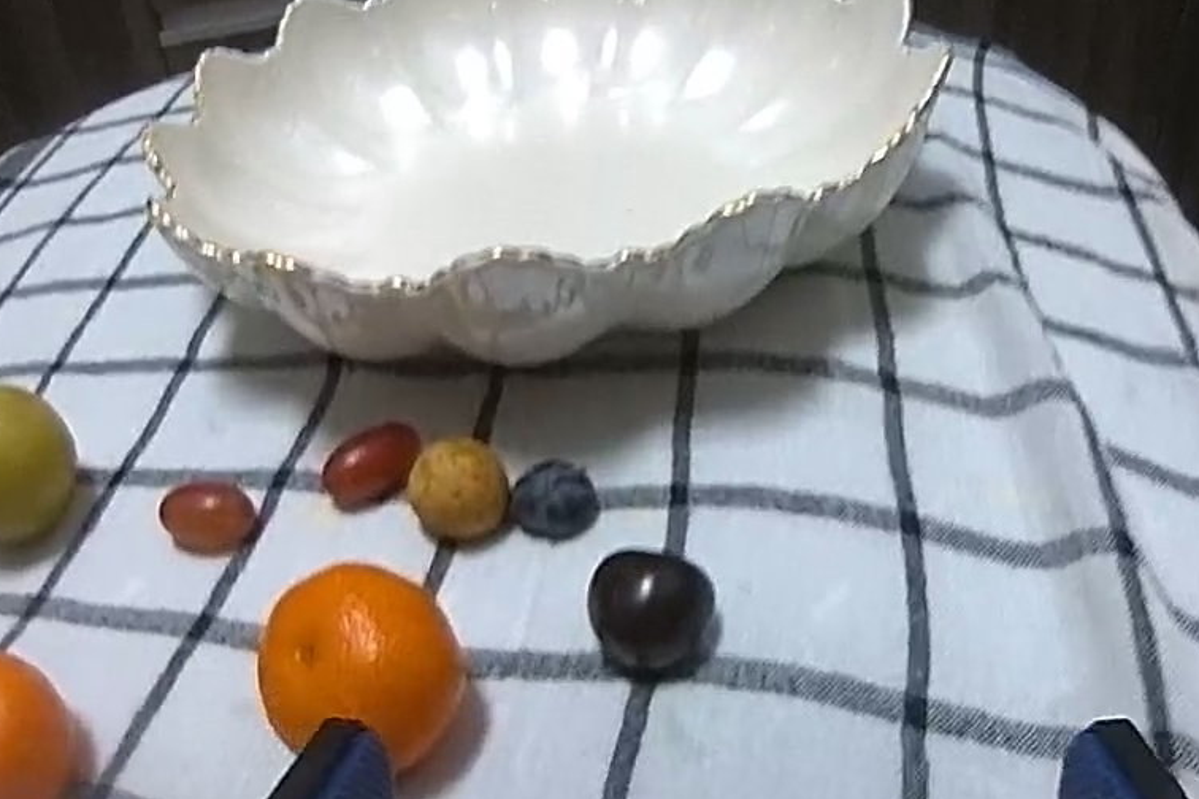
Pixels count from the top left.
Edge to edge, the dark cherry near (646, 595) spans 3 centimeters.
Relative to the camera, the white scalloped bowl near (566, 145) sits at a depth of 39 centimeters.
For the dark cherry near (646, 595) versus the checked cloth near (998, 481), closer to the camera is the dark cherry.
